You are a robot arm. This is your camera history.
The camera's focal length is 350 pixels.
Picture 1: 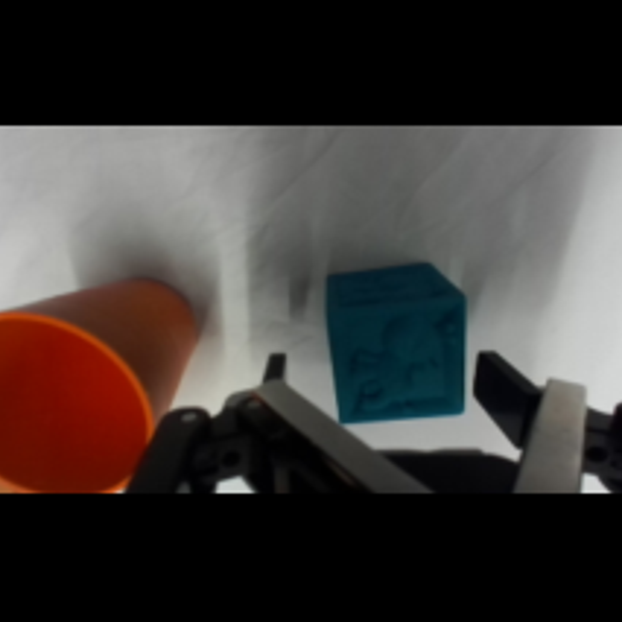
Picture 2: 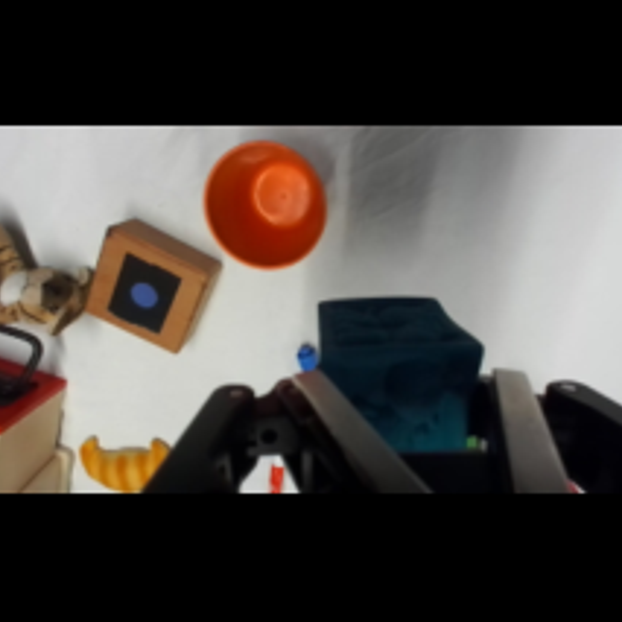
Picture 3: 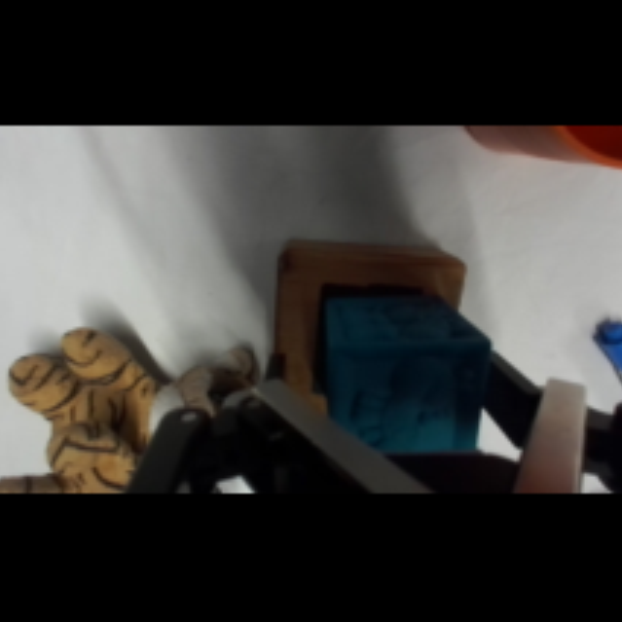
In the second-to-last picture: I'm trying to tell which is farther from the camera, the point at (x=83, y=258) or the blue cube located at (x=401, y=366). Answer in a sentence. Checking the point at (x=83, y=258) against the blue cube located at (x=401, y=366), the farther from the camera turns out to be the point at (x=83, y=258).
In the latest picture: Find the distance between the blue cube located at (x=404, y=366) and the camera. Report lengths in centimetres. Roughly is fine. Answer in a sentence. Looking through the camera, the blue cube located at (x=404, y=366) is about 12 cm away.
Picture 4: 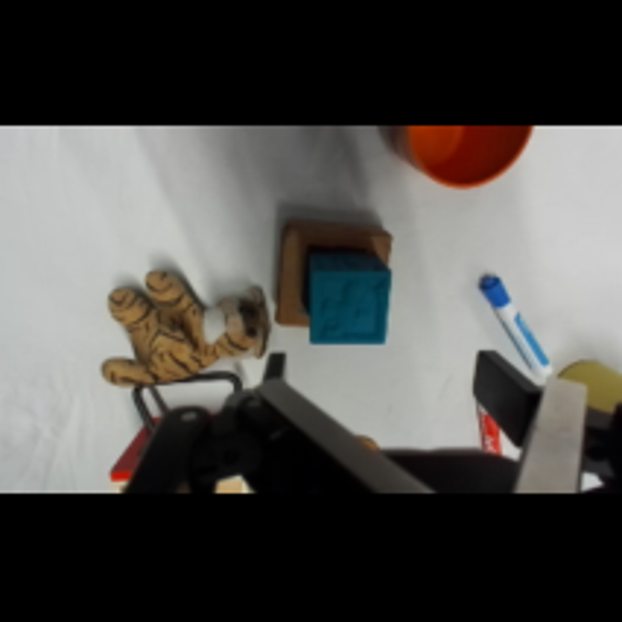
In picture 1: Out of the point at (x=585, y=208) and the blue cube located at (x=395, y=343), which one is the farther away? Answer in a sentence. Comparing the blue cube located at (x=395, y=343) and the point at (x=585, y=208), the more distant object is the point at (x=585, y=208).
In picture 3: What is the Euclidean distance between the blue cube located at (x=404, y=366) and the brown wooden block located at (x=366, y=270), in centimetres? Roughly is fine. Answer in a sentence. distance from the blue cube located at (x=404, y=366) to the brown wooden block located at (x=366, y=270) is roughly 6 cm
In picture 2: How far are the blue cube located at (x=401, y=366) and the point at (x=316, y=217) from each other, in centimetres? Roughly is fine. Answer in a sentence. Measured point to point, the blue cube located at (x=401, y=366) and the point at (x=316, y=217) are 16 cm apart.
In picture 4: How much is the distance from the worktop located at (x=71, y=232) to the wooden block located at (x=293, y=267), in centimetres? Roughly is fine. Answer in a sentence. distance from the worktop located at (x=71, y=232) to the wooden block located at (x=293, y=267) is roughly 20 cm
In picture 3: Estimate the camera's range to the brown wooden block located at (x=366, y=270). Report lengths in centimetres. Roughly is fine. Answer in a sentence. Measured from the camera, the brown wooden block located at (x=366, y=270) is 16 cm away.
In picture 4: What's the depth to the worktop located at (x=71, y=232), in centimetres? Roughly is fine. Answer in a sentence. By my estimate, the worktop located at (x=71, y=232) is 31 cm from the camera.
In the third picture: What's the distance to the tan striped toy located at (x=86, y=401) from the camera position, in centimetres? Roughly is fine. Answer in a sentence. The distance from the camera to the tan striped toy located at (x=86, y=401) is 20 cm.
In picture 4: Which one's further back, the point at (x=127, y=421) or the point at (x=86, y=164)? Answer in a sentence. Measured from the camera, the farther of the point at (x=127, y=421) and the point at (x=86, y=164) is the point at (x=127, y=421).
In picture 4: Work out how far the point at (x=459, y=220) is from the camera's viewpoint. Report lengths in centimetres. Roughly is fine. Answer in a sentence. The camera sees the point at (x=459, y=220) at a depth of 32 cm.
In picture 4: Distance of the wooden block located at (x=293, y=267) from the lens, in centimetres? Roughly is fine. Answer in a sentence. The distance from the camera to the wooden block located at (x=293, y=267) is 29 cm.
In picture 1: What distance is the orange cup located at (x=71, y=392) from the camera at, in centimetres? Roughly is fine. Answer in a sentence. In camera coordinates, the orange cup located at (x=71, y=392) has a depth of 17 cm.
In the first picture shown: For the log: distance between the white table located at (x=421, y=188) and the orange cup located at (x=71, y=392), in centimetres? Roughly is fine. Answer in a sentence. The actual distance between the white table located at (x=421, y=188) and the orange cup located at (x=71, y=392) is close to 20 cm.
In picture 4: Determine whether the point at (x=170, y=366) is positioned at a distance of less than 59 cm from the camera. Yes.
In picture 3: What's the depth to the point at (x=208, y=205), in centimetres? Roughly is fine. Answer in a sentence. The estimated depth of the point at (x=208, y=205) from the camera is 19 cm.
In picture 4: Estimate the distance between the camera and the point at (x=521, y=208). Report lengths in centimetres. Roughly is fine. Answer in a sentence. The photo places the point at (x=521, y=208) at a depth of 31 cm.
